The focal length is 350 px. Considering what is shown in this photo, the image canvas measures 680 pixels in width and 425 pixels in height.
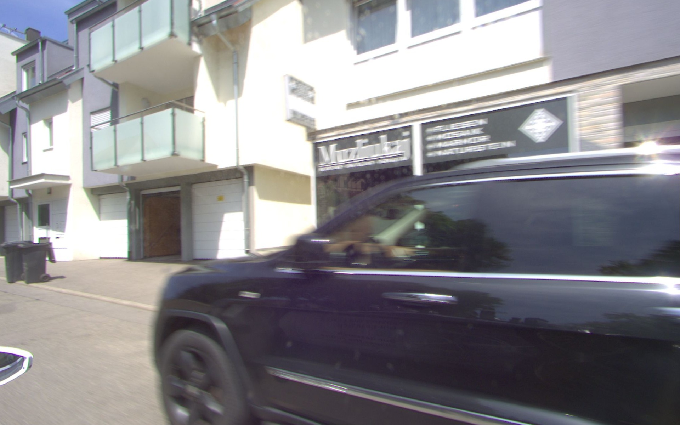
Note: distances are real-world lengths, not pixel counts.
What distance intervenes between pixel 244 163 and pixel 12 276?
6027 millimetres

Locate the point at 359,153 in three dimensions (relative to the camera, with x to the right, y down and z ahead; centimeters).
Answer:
(36, -119, 663)

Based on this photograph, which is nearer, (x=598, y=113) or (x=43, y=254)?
(x=598, y=113)

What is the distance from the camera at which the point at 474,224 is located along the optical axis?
158cm

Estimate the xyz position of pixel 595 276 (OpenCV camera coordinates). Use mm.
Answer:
(1878, 409, 2563)

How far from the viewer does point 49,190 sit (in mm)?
12945

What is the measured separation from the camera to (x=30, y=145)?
13.3 m

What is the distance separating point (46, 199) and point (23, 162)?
3.17m

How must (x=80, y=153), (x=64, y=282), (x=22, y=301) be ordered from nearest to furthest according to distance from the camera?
(x=22, y=301) < (x=64, y=282) < (x=80, y=153)

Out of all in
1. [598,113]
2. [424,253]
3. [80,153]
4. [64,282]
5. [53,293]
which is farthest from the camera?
[80,153]

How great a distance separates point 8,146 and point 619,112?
2089 cm

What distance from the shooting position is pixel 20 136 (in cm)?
1487

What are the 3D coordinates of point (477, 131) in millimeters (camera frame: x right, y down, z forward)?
(2184, -1341, 5551)

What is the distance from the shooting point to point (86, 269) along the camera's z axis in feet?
32.0

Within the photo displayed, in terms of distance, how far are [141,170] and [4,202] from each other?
11.4 m

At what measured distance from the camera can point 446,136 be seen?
5823 mm

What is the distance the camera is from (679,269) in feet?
6.26

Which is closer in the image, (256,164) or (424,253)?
(424,253)

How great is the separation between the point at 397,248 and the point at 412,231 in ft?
0.93

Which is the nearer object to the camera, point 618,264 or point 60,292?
point 618,264

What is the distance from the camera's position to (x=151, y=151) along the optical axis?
28.8 feet

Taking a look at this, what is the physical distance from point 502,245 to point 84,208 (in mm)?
14903

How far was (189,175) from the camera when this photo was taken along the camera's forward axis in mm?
10494
